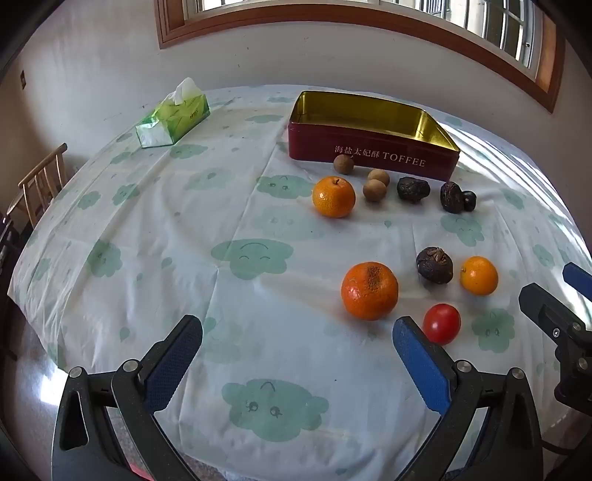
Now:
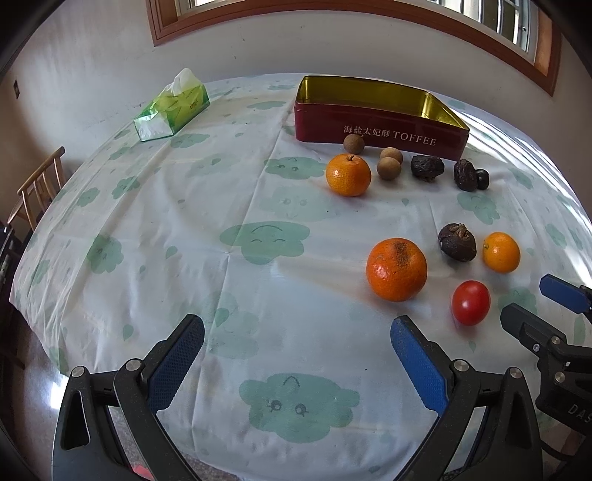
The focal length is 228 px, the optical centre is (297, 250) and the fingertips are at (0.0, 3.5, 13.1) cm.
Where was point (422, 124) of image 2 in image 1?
[413, 146]
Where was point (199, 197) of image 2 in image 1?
[195, 212]
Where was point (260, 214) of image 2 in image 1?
[249, 232]
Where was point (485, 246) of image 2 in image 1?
[463, 270]
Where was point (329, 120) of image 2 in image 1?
[321, 139]
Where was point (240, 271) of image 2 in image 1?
[228, 285]
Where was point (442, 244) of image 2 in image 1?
[419, 267]
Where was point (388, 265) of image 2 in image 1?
[359, 288]
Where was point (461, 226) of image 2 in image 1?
[439, 250]
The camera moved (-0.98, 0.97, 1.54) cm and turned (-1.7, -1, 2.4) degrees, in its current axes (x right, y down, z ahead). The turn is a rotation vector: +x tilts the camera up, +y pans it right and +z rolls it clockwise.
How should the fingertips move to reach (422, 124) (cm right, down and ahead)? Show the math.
Same point in image 1: (413, 146)
Lens distortion: too large to triangulate
Depth by eye: about 21.3 cm
Right of the camera: about 15.0 cm
Down from the camera: about -15.1 cm
Offset = (right, down, depth) - fingertips = (15.0, -15.1, 21.3) - (0.0, 3.5, 13.1) = (15.0, -18.6, 8.2) cm
Between the fingers? no
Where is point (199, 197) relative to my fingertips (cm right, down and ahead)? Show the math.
Same point in image 1: (195, 212)
Lens distortion: too large to triangulate
Depth by eye: about 21.1 cm
Right of the camera: about -9.8 cm
Down from the camera: about -5.3 cm
Offset = (right, down, depth) - fingertips = (-9.8, -5.3, 21.1) - (0.0, 3.5, 13.1) = (-9.8, -8.8, 8.0) cm
Between the fingers? no
